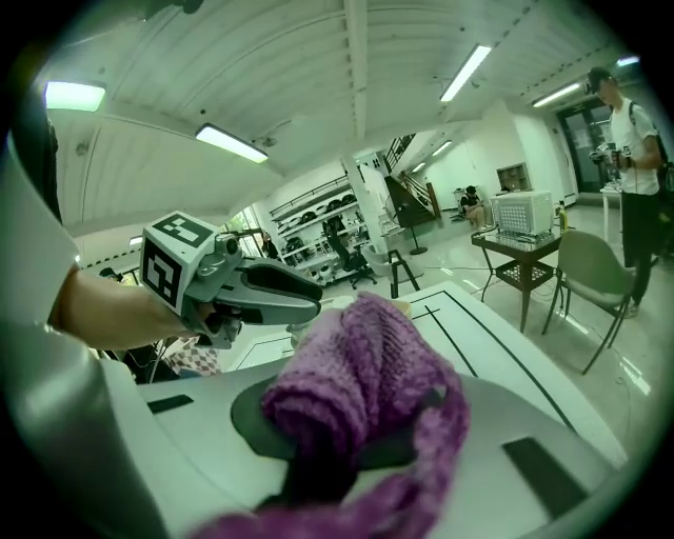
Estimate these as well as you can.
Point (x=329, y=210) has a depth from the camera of 318 centimeters.
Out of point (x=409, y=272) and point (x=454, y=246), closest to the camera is point (x=409, y=272).
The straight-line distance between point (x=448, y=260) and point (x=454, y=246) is 74 centimeters.
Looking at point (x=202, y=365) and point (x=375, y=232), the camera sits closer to point (x=202, y=365).
